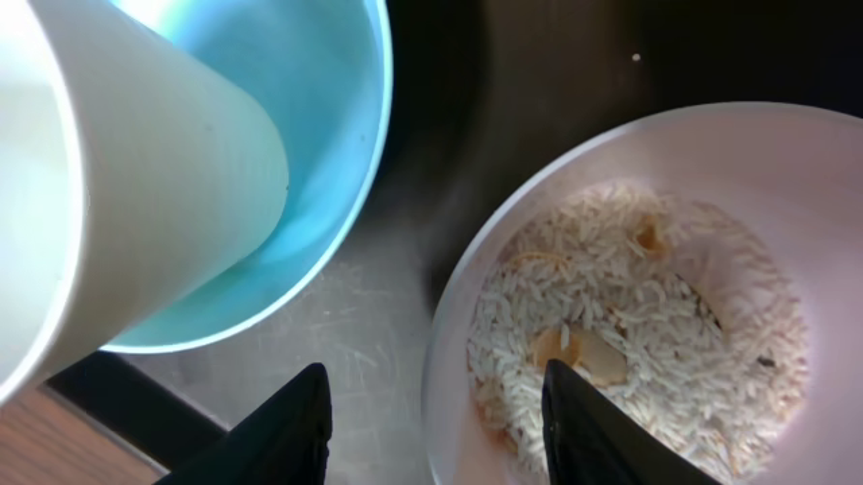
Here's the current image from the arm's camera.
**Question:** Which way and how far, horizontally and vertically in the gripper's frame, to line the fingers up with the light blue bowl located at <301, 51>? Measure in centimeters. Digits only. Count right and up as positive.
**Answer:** (-3.9, 6.8)

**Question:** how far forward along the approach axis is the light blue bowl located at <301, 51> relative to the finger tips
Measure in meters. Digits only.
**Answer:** 0.071

